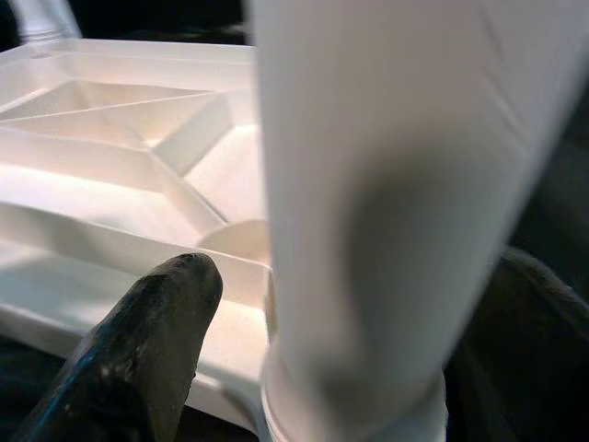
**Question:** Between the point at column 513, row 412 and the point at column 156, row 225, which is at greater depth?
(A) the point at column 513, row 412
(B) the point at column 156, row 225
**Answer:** B

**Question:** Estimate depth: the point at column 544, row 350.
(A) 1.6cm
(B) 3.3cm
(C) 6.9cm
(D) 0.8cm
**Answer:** C

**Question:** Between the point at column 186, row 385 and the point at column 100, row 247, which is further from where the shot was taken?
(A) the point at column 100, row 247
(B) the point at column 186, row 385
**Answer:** A

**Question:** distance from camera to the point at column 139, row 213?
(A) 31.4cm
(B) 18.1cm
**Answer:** B

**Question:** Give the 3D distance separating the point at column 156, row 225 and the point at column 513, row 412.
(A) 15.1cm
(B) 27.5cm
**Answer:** A

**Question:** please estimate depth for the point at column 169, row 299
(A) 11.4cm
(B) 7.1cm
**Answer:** B

